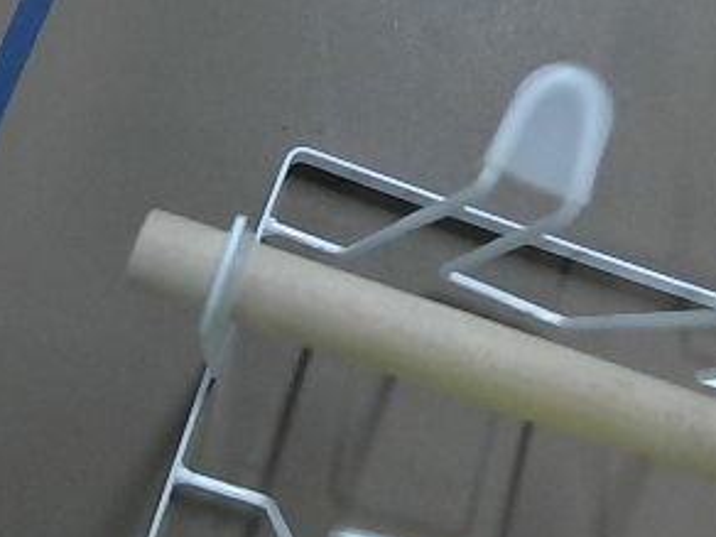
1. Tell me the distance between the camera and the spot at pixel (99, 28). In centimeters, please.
about 36.3 centimeters
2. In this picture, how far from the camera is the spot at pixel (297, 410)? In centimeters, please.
about 35.0 centimeters
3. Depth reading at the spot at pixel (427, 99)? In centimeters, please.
about 37.1 centimeters
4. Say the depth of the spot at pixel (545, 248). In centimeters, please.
about 36.5 centimeters
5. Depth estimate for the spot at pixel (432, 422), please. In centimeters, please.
about 35.4 centimeters
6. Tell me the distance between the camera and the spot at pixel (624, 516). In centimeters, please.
about 35.6 centimeters
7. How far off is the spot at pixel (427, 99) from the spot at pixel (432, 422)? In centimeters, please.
about 10.5 centimeters
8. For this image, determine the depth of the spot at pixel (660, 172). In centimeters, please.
about 37.5 centimeters
